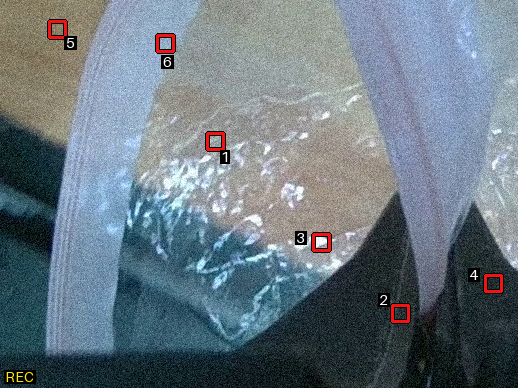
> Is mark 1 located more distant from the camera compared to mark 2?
yes
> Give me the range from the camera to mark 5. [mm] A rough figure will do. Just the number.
234
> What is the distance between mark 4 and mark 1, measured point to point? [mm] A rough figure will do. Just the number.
155
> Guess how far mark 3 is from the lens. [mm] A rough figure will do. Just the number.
255
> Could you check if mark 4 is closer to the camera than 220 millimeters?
yes
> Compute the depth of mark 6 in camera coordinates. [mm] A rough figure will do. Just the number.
231
